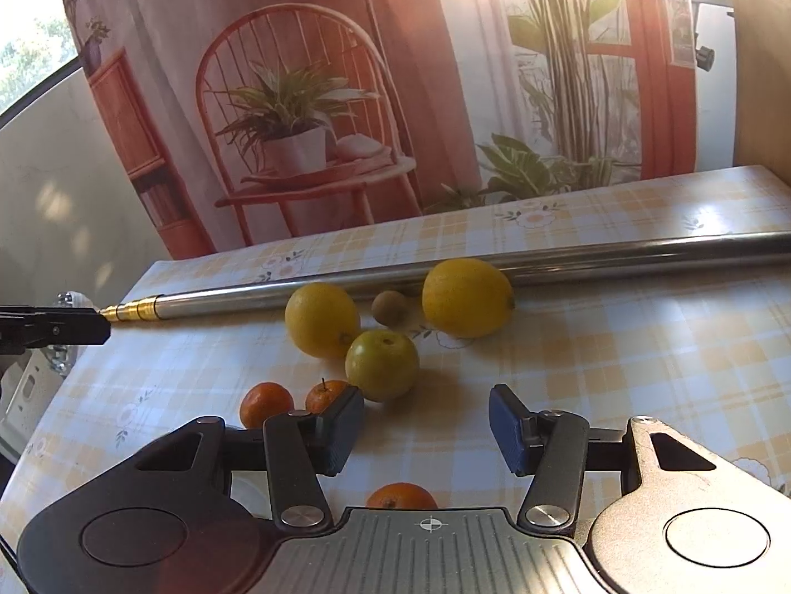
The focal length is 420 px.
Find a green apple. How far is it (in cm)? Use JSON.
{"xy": [381, 363], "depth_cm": 25.1}
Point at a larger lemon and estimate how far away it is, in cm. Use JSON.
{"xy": [467, 305], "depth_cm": 27.0}
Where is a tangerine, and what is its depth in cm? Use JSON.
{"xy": [401, 496], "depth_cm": 18.7}
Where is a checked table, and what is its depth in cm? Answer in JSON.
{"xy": [695, 363], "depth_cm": 22.6}
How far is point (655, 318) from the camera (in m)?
0.263
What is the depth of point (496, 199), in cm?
73.8
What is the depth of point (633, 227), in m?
0.356
